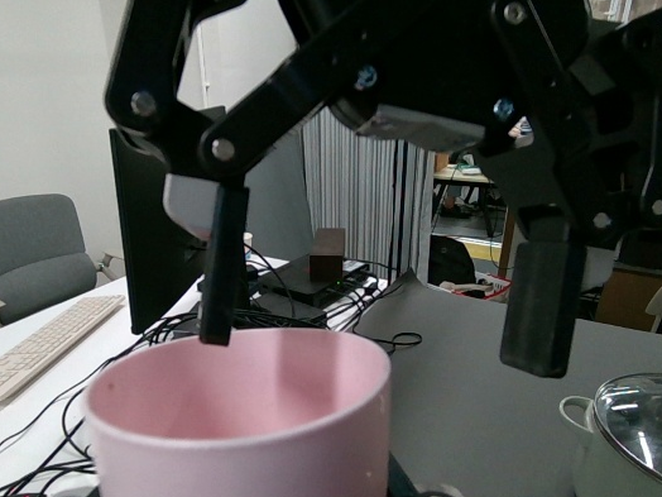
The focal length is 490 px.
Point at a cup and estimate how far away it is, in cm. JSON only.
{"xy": [239, 453], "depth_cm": 8.9}
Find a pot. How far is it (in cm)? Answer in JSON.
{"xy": [636, 459], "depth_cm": 50.7}
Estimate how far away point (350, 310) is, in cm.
114.9
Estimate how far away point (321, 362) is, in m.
0.144
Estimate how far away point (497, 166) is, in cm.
15.8
